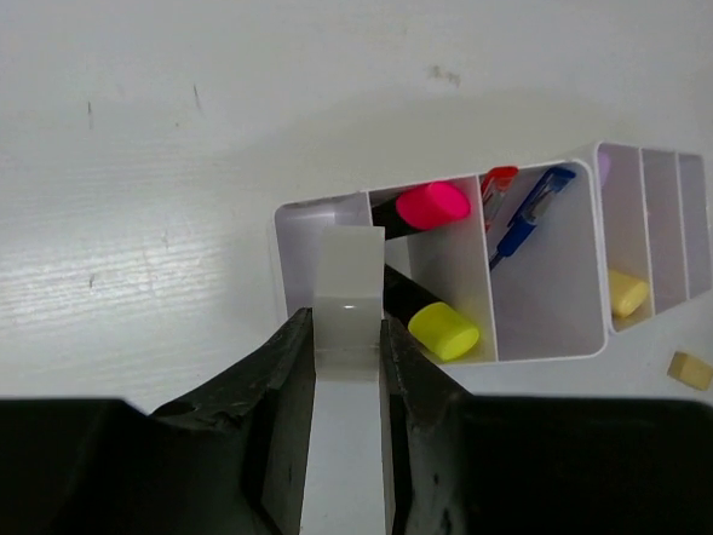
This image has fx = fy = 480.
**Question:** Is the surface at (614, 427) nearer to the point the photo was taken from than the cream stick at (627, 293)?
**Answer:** Yep.

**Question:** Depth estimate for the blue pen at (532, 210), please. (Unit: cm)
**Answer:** 25cm.

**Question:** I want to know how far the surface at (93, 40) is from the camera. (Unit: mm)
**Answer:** 293mm.

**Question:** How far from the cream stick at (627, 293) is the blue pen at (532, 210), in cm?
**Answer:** 7cm.

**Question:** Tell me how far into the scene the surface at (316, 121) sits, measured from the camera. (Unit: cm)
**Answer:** 33cm.

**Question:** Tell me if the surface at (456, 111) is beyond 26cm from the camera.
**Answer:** Yep.

